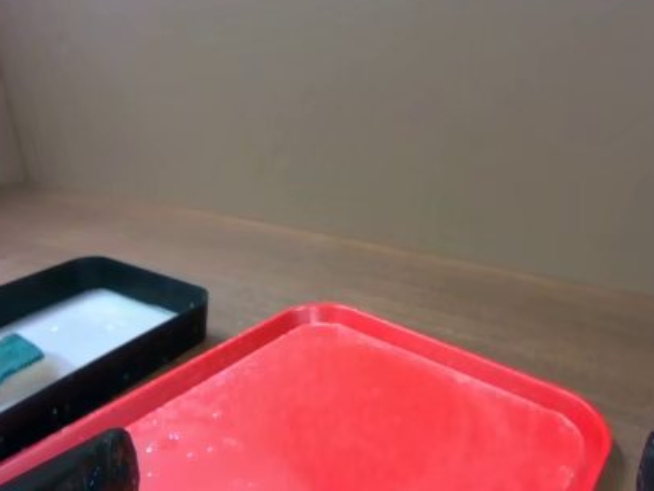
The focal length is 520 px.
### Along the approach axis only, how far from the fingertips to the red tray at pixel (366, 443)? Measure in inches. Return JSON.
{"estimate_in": 8.2}

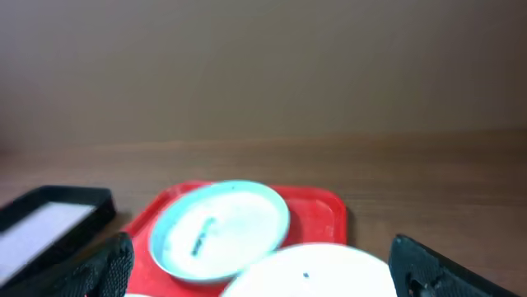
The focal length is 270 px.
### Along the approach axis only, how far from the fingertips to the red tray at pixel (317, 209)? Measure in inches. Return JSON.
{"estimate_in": 9.9}

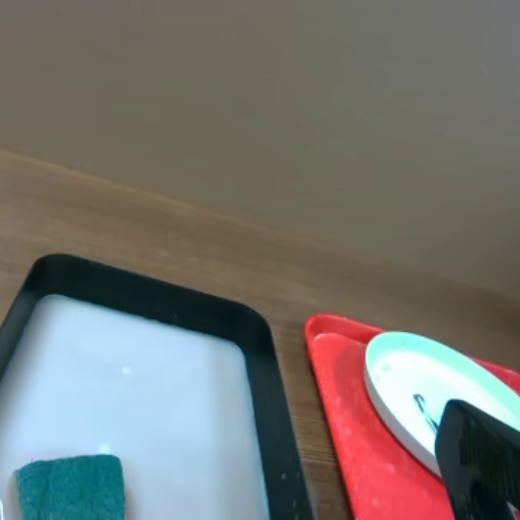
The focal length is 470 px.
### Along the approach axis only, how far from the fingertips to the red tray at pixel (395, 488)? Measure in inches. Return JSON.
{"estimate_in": 6.0}

